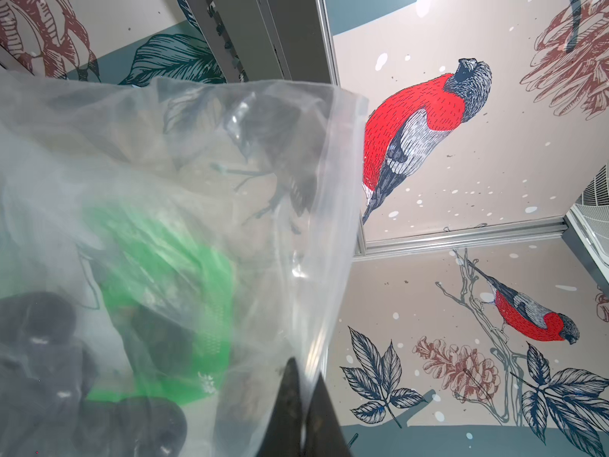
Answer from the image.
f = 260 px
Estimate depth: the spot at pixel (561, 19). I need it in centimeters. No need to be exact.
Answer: 35 centimeters
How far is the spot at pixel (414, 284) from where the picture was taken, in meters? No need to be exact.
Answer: 0.73 meters
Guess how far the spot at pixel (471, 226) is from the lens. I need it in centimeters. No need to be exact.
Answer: 74 centimeters
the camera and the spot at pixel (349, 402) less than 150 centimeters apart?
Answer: yes
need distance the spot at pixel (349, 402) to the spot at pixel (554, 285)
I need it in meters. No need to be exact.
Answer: 0.56 meters
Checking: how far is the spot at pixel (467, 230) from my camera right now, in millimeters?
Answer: 753 millimeters
